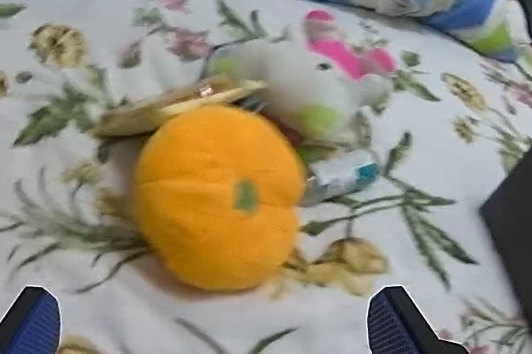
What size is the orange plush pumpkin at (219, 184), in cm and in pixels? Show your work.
Actual size: about 14.0 cm
Edge pixels: (219, 106), (219, 290)
Size in pixels = 290 - 106 = 184 px
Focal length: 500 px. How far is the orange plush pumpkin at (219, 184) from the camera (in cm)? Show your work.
Distance = focal length * actual size / size in pixels = 500 * 14.0 / 184 = 38.0 cm
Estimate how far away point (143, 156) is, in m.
0.364
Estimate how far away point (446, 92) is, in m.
0.700
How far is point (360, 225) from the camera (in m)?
0.476
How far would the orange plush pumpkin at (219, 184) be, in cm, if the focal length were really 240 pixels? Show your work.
Distance = focal length * actual size / size in pixels = 240 * 14.0 / 184 = 18.3 cm
